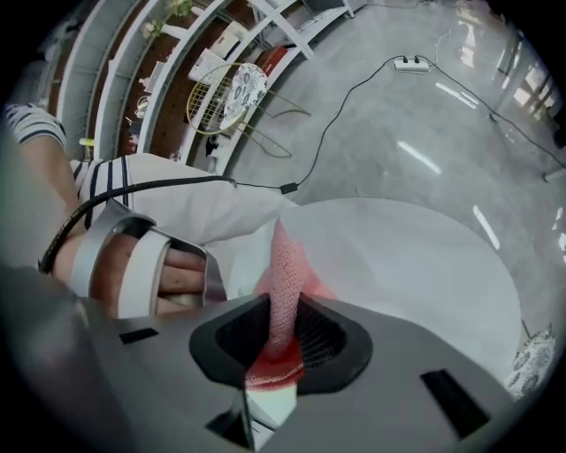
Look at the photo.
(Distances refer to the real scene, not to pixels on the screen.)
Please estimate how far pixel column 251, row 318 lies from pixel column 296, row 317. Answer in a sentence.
Measured in 3D, the distance from pixel column 251, row 318 to pixel column 296, row 317 is 4 centimeters.
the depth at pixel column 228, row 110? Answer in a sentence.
Looking through the camera, pixel column 228, row 110 is about 65 centimeters away.
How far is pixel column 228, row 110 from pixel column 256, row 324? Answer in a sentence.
Pixel column 256, row 324 lies at a distance from pixel column 228, row 110 of about 104 centimeters.
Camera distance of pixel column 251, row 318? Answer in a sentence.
The distance between the lens and pixel column 251, row 318 is 7 centimeters.
